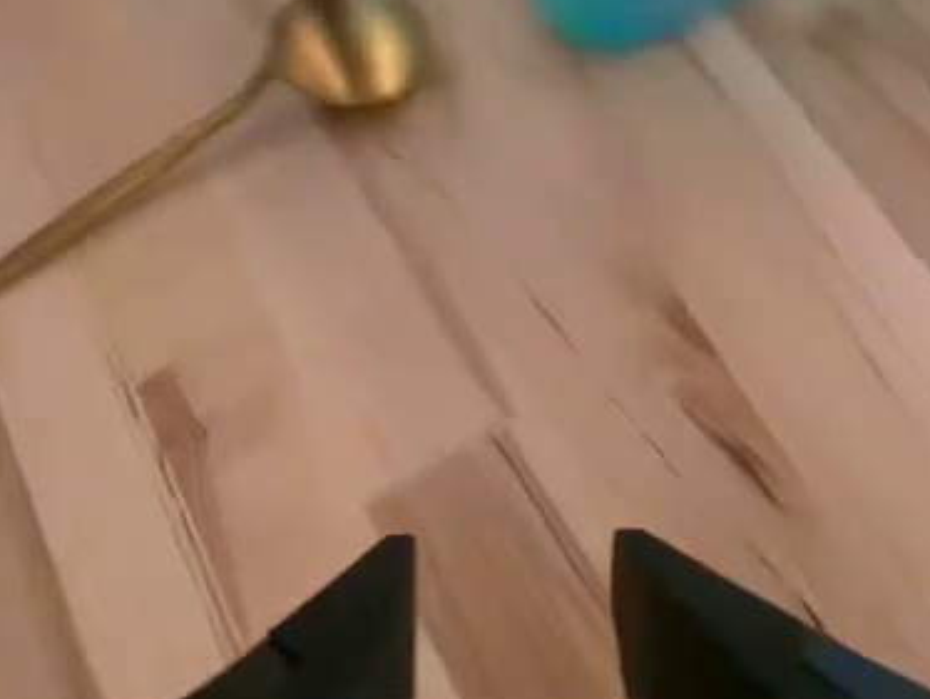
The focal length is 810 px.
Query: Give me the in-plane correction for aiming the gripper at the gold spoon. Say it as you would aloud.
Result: Left by four centimetres and up by seven centimetres
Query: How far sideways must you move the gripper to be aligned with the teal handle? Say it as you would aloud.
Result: Right by three centimetres
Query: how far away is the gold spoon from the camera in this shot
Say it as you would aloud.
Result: Twenty-one centimetres
